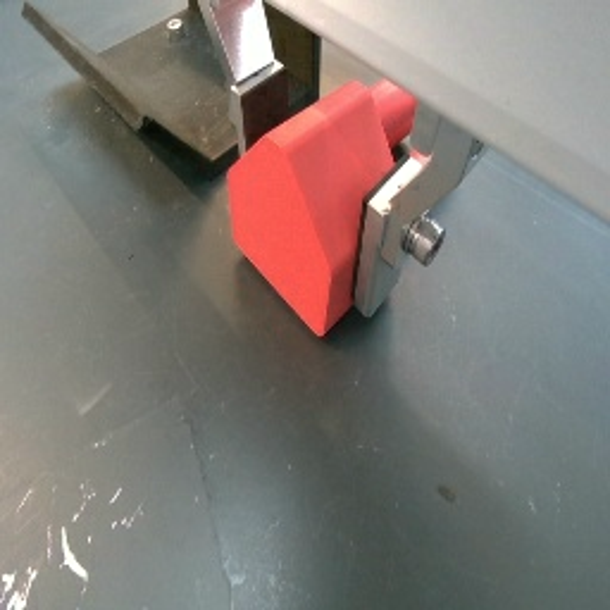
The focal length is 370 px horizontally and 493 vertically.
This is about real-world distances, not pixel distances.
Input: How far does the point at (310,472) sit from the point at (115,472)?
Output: In the real scene, the point at (115,472) and the point at (310,472) are separated by 62 millimeters, point to point.
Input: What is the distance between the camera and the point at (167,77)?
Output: The estimated depth of the point at (167,77) from the camera is 214 millimeters.
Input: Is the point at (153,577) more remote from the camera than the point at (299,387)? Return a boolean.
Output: false
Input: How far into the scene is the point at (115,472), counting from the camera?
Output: From where the picture was taken, the point at (115,472) is about 117 millimeters away.
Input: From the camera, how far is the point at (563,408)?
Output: In camera coordinates, the point at (563,408) has a depth of 123 millimeters.
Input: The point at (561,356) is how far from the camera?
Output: The point at (561,356) lies at roughly 133 millimeters from the camera.
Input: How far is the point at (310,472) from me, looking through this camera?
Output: The range from the camera to the point at (310,472) is 116 millimeters.
